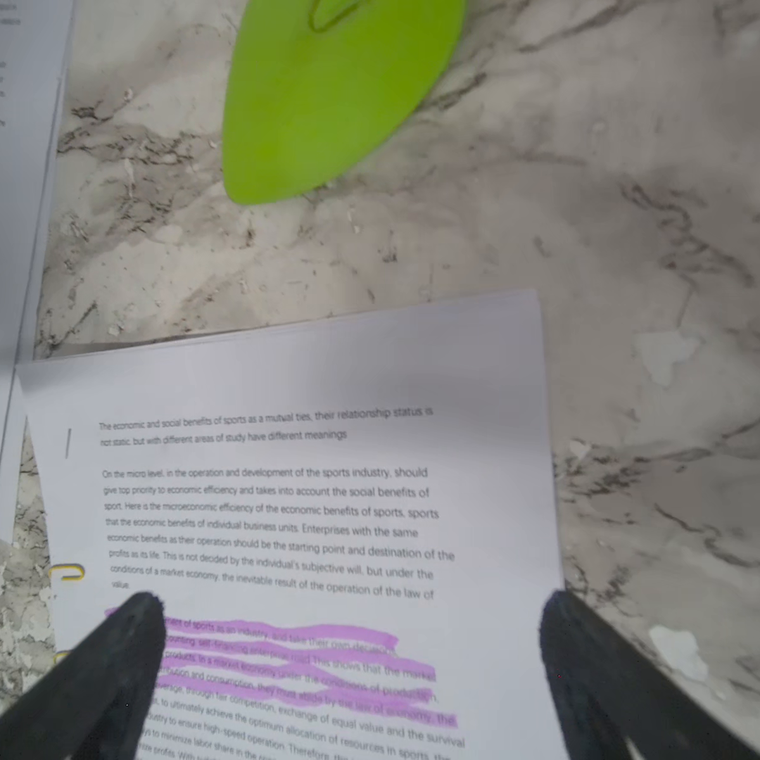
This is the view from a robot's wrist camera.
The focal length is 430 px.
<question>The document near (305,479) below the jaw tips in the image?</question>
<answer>no</answer>
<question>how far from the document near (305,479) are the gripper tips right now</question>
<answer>0.061 m</answer>
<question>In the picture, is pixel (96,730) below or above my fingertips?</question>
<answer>below</answer>
